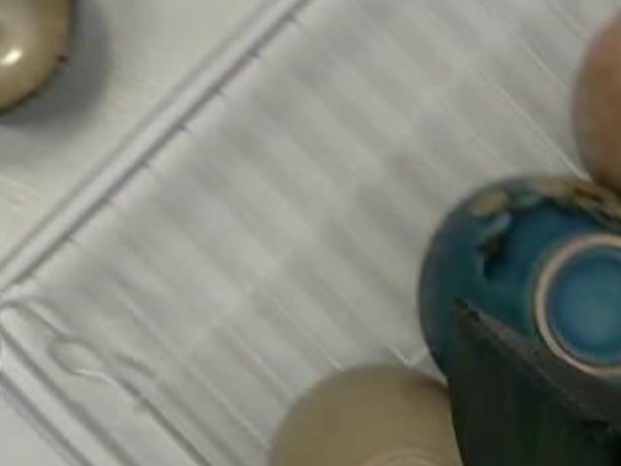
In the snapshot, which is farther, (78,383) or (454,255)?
(78,383)

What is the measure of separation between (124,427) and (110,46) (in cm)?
20.9

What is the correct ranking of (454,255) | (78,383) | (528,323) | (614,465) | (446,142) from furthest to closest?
(446,142), (78,383), (454,255), (528,323), (614,465)

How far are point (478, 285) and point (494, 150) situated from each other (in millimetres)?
125

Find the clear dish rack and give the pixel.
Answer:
(249, 251)

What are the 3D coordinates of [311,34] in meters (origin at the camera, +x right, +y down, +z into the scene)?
(0.000, -0.111, 0.440)

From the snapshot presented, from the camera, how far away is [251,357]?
1.417 ft

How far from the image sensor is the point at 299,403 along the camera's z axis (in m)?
0.383

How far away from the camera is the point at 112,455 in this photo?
0.421 m

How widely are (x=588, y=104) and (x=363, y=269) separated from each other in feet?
0.471

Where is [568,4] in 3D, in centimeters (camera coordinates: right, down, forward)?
(14.7, -13.1, 46.1)

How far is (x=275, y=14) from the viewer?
436 mm

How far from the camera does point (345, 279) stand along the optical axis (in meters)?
0.440

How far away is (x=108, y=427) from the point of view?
1.379 ft

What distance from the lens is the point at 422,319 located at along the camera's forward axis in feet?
1.293

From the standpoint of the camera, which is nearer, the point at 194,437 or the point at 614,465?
the point at 614,465

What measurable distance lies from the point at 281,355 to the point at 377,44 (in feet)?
0.597

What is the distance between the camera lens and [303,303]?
43.6 centimetres
